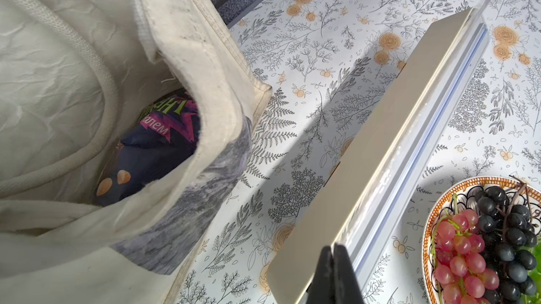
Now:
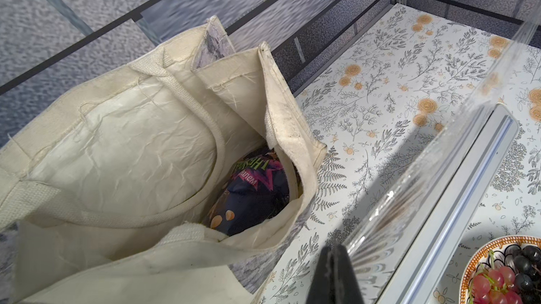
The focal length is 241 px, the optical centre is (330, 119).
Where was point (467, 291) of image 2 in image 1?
[430, 238]
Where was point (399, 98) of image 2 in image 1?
[359, 32]
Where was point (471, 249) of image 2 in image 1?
[433, 194]
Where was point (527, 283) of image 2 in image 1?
[490, 224]
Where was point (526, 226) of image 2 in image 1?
[486, 166]
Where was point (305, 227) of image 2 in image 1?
[245, 184]
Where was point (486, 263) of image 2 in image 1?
[449, 208]
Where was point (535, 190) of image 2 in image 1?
[496, 129]
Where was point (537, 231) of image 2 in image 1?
[496, 171]
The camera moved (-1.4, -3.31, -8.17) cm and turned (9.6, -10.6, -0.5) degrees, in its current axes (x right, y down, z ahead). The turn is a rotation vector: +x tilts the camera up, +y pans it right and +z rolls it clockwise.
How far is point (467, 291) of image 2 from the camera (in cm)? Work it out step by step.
In image 1: (430, 238)
Lens distortion: small, but non-square pixels can throw off triangulation
Depth ≈ 31.6 cm
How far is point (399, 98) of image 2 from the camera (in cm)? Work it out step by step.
In image 1: (359, 32)
Lens distortion: small, but non-square pixels can throw off triangulation
Depth ≈ 54.9 cm
